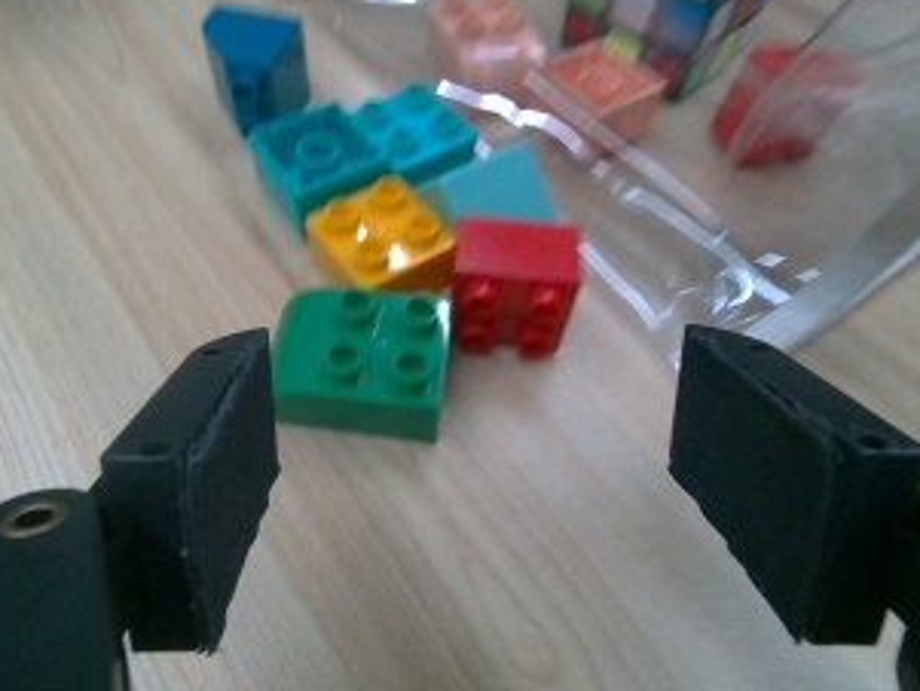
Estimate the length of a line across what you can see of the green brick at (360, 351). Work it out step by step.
Actual size ≈ 3.5 cm
Endpoints: (355, 430), (365, 290)
Apparent size = √((365 - 355)² + (430 - 290)²) = 140 px
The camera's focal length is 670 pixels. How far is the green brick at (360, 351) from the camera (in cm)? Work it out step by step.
Distance = focal length × actual size / apparent size = 670 × 3.5 / 140 = 16.8 cm
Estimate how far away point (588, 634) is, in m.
0.145
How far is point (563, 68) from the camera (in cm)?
22.4
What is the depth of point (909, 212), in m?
0.145
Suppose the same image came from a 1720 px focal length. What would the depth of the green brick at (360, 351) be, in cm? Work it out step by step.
Distance = focal length × actual size / apparent size = 1720 × 3.5 / 140 = 43.0 cm
